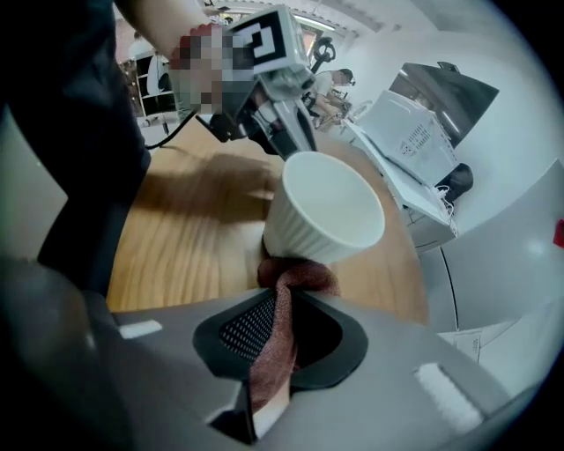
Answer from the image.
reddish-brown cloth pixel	(280, 316)
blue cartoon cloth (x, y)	Not in this picture.
